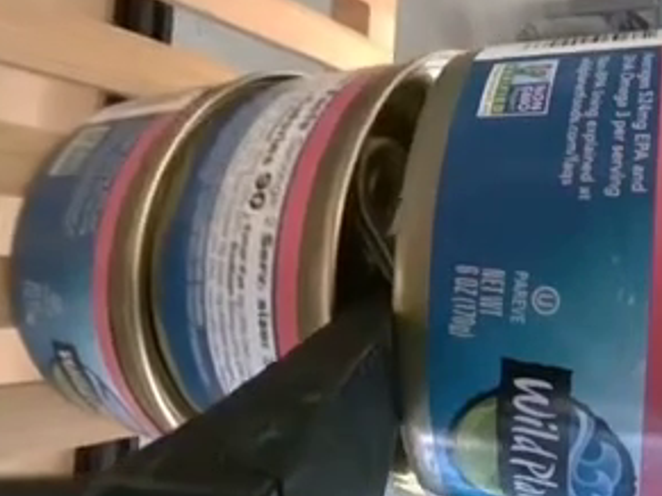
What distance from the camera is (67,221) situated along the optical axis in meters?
0.157

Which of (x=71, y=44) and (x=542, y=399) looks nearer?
(x=542, y=399)

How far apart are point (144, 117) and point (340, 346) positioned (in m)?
0.090

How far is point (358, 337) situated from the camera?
9.0cm

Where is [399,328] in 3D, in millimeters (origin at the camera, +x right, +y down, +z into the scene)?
(9, 11, 99)

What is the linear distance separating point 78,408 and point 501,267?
0.121 m

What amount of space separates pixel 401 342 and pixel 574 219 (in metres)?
0.028

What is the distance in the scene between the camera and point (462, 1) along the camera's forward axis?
7.524ft

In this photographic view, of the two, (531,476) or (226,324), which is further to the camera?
(226,324)

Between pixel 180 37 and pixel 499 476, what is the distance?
0.147 meters

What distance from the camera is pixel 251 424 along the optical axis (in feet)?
0.231

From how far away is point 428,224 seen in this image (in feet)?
0.317

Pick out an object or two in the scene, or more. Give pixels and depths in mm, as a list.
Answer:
- blue tin [569, 290]: 87 mm

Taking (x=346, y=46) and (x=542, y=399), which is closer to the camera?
(x=542, y=399)

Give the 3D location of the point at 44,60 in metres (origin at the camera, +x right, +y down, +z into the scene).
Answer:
(-0.061, -0.041, 0.172)

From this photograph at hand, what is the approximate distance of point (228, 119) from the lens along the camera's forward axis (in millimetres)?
139

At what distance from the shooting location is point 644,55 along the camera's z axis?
0.303ft

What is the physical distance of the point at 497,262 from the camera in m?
0.092
